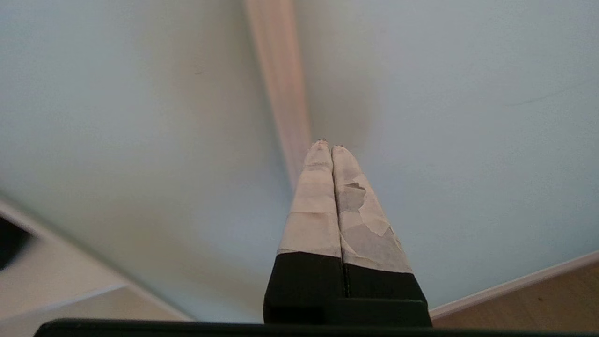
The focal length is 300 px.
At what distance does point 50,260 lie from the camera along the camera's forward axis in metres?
0.490

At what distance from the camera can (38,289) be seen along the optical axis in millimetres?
456

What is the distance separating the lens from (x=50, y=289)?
0.455 m

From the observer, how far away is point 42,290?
45.5 centimetres

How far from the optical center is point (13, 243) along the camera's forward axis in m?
0.463

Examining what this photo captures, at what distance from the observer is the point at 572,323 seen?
85.4 centimetres
